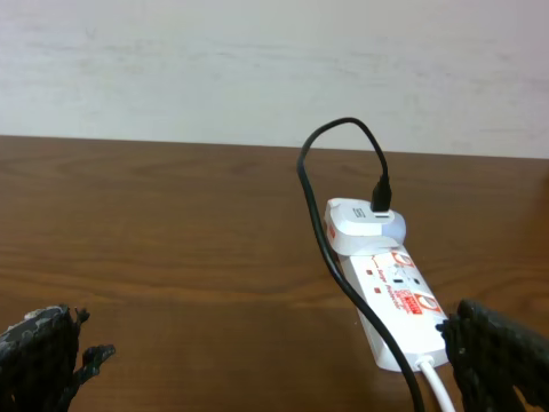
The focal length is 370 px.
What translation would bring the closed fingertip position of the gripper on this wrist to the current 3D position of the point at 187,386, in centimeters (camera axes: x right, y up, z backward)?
(-5.5, -8.8, -15.5)

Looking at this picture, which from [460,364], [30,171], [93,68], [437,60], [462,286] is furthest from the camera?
[437,60]

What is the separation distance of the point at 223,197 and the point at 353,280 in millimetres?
203

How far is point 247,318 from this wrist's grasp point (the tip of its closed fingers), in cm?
21.7

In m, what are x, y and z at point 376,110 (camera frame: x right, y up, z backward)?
(0.165, 0.155, -0.609)

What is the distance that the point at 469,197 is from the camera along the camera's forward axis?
1.734ft

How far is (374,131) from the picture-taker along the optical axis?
627mm

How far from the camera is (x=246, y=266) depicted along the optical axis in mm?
358

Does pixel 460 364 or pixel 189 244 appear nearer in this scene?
pixel 460 364

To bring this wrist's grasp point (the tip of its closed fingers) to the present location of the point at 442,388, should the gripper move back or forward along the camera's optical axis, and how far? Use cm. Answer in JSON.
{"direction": "forward", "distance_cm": 15.8}

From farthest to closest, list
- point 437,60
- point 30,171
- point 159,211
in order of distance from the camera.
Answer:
point 437,60
point 30,171
point 159,211

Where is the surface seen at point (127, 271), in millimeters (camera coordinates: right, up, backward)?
(-137, -61, -338)

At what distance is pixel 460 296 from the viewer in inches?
13.94

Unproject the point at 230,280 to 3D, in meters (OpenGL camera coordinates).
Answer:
(-0.041, -0.069, -0.340)

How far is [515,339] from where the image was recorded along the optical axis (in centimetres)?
7.5

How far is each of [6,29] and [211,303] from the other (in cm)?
49.6

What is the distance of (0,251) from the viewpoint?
1.136 ft

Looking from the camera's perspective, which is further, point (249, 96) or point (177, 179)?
point (249, 96)

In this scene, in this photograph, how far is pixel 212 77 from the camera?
55.7 cm

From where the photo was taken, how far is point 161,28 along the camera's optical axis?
0.515 m

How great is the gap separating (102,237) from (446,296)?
343mm

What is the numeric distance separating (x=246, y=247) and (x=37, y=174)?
1.030 ft

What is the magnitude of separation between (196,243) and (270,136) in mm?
290

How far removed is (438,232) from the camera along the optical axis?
0.445 m

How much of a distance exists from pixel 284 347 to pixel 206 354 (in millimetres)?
59

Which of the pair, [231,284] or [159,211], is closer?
[231,284]

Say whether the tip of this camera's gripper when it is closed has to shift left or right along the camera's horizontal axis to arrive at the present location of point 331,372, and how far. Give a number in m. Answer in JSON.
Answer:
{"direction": "right", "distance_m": 0.045}
